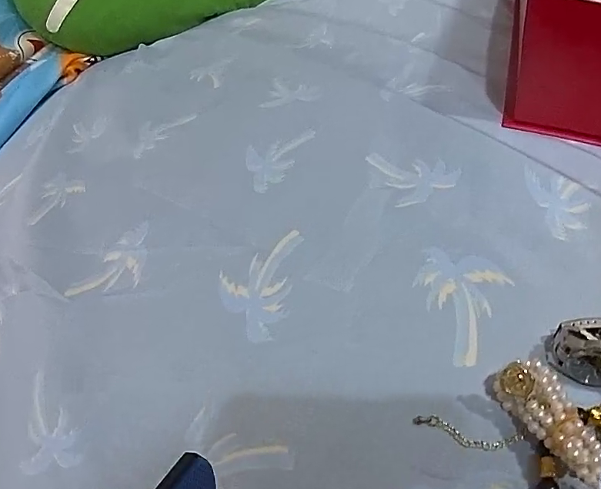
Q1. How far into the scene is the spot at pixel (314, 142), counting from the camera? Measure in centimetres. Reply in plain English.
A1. Its depth is about 27.8 cm.

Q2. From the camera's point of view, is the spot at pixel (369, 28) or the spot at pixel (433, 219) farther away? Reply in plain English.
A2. The spot at pixel (369, 28) is further away.

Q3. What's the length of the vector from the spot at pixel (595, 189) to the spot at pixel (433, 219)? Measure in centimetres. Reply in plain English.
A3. It's about 9.4 cm.

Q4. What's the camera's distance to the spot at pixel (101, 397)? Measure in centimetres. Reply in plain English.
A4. I'd say 18.6 cm.

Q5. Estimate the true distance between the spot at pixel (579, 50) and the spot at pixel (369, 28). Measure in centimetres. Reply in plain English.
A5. That's roughly 21.1 cm.

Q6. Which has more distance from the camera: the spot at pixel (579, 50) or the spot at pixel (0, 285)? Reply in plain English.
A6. The spot at pixel (0, 285).

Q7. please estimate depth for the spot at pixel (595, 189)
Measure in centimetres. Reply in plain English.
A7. 21.7 cm from the camera.

